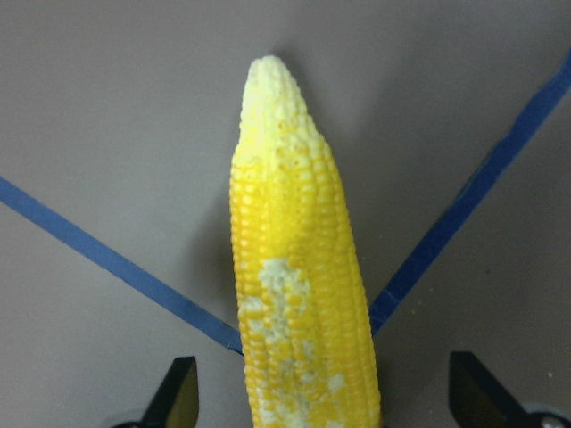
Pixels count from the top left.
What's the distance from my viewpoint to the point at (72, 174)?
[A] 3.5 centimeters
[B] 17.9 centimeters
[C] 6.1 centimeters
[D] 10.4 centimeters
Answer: B
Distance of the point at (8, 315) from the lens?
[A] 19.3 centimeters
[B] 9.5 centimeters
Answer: A
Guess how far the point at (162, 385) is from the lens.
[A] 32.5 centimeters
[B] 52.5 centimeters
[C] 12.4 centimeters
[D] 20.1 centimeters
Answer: C
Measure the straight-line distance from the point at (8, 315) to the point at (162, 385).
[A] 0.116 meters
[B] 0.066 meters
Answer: A
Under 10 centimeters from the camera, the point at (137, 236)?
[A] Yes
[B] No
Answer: B
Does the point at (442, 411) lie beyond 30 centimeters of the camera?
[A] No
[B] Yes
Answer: A
